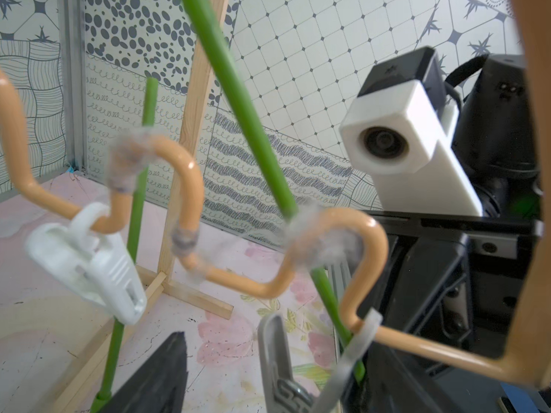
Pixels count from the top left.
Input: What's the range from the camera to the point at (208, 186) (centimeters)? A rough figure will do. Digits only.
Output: 69
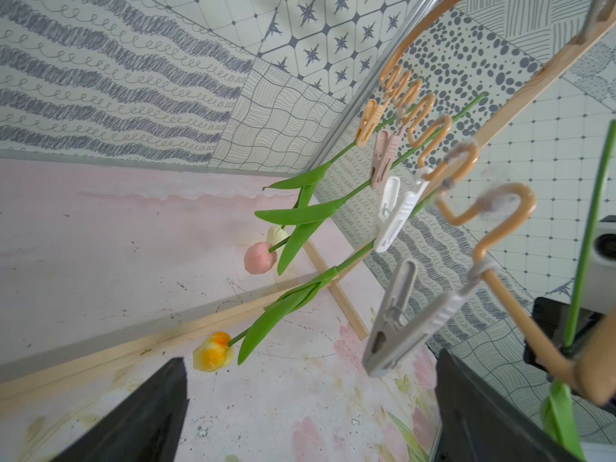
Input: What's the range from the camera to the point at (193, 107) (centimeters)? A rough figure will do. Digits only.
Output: 52
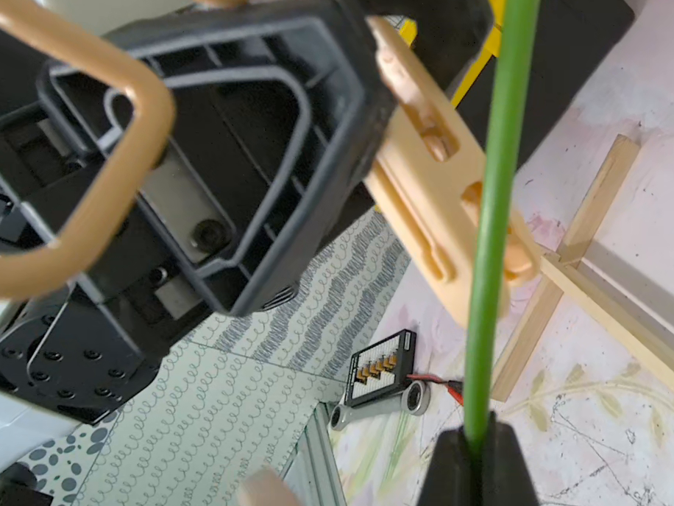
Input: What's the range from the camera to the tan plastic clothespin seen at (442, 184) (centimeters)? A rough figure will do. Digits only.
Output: 8
